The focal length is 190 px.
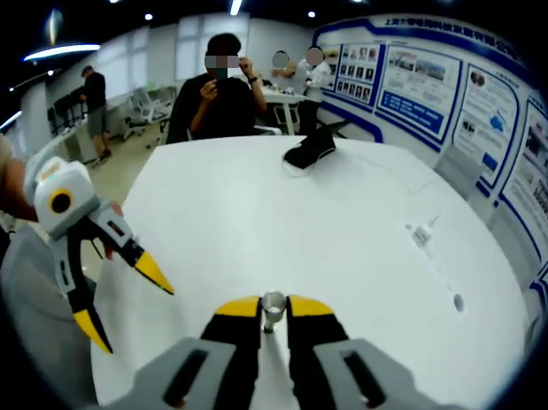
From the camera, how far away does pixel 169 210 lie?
30.3 cm

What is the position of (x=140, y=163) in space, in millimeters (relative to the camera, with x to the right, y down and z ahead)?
(-1750, -549, 1944)

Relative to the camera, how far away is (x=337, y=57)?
2.56m

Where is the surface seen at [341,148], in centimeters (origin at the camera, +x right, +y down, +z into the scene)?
(24.1, -20.6, 61.8)

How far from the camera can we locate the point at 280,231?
11.52 inches

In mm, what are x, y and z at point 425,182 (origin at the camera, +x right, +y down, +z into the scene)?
(570, -89, 529)

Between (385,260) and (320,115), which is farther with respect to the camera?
(320,115)

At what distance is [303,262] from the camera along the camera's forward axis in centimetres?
25.2

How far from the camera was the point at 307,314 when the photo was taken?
8.0cm

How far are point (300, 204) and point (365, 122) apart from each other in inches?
110.43

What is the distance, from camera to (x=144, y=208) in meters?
0.30

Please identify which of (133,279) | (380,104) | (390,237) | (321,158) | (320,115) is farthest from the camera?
(320,115)

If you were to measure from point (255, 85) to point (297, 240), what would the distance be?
1.00m

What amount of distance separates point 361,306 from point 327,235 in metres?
0.13

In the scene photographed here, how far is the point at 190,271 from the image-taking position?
0.22 m

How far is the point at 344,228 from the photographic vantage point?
0.31 m

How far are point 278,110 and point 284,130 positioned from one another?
10.54 inches

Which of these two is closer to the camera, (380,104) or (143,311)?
(143,311)

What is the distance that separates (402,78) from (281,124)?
174.3cm

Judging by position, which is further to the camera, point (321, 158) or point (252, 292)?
point (321, 158)

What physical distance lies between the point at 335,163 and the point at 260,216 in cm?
31.7

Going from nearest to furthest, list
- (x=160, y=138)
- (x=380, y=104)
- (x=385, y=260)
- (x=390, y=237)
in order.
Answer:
(x=385, y=260) < (x=390, y=237) < (x=380, y=104) < (x=160, y=138)

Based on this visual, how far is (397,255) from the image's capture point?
10.55 inches
